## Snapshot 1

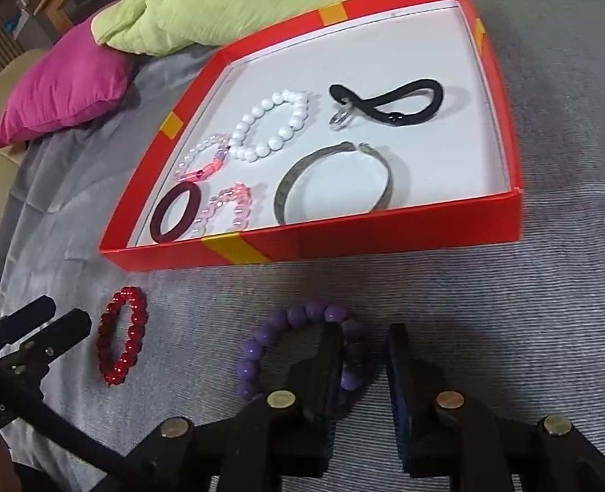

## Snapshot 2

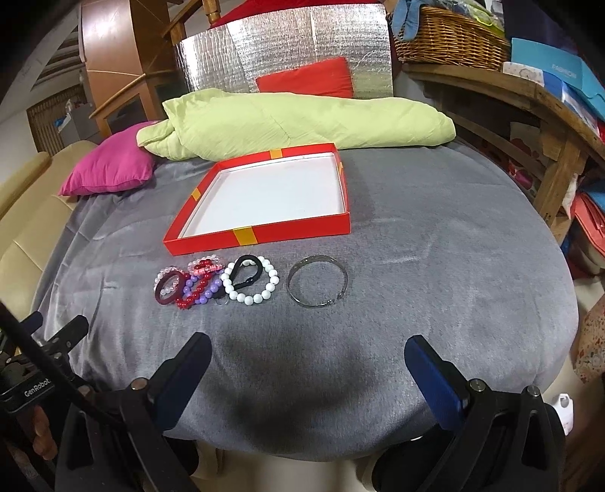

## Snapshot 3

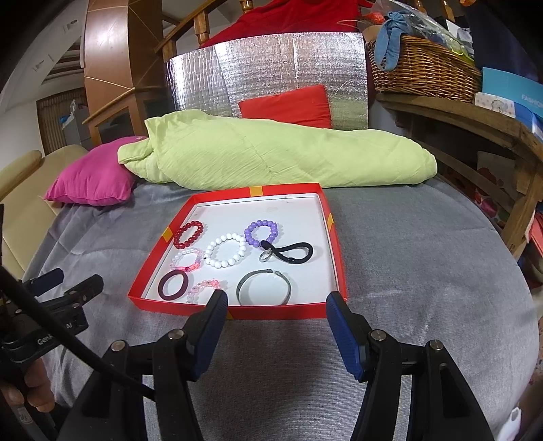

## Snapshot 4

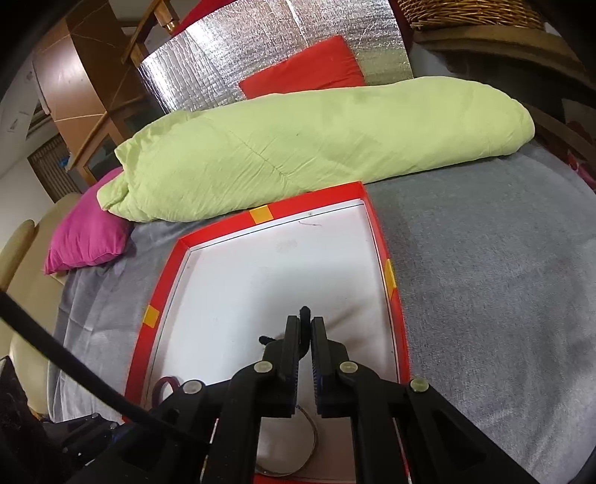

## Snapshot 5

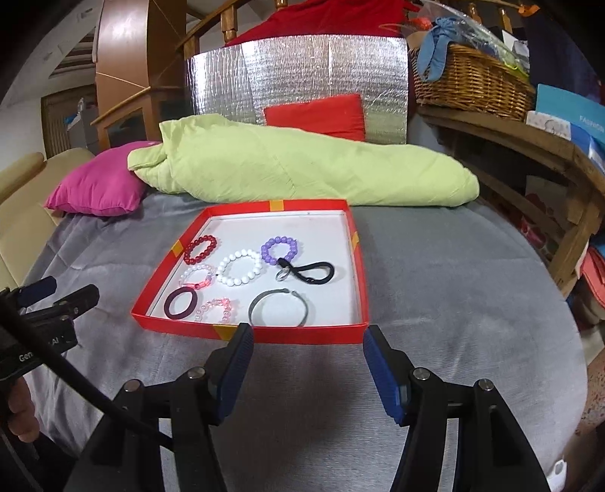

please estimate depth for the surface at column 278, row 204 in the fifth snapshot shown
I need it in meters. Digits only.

0.404

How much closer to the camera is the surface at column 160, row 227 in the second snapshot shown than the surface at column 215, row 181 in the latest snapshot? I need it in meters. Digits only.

0.066

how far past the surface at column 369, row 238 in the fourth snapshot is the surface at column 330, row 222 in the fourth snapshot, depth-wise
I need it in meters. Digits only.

0.032

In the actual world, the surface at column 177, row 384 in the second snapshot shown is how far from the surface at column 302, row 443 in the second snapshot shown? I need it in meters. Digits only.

0.138

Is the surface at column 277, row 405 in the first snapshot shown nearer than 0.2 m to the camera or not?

Yes

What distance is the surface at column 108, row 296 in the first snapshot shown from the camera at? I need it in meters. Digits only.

0.247

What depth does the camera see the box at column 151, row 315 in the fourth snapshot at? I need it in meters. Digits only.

0.233

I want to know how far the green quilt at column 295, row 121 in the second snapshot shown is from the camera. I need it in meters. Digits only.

0.458

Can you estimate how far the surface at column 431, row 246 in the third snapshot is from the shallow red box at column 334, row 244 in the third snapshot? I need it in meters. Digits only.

0.171

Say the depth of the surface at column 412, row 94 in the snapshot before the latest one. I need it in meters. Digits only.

0.221

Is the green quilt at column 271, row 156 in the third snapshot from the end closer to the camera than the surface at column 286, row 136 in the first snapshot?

No

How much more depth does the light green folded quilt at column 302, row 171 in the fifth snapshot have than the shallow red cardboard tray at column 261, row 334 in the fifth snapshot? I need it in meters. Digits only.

0.227

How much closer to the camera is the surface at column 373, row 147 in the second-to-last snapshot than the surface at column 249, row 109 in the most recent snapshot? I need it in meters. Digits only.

0.599

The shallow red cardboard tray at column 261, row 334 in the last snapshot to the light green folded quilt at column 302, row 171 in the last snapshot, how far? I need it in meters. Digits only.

0.340

